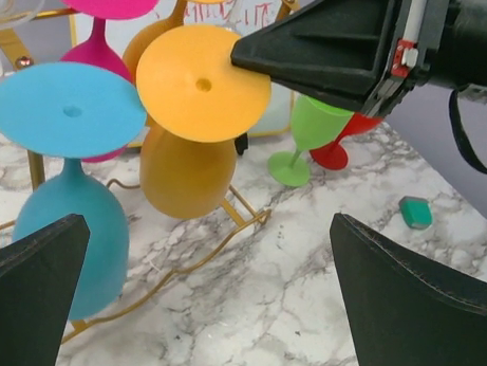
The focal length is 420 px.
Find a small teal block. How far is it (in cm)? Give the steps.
Position in the image: (415, 208)
Edges: (412, 197), (419, 228)
Size in pixels = sqrt((419 - 412)^2 + (228 - 197)^2) = 32 px
Actual size ≈ 5.4 cm
Distance from the camera = focal length * actual size / size in pixels = 420 * 5.4 / 32 = 70.9 cm
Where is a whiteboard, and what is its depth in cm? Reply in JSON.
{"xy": [260, 5], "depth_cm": 64.4}
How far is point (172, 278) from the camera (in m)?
0.528
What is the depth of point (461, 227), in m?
0.714
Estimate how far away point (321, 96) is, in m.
0.245
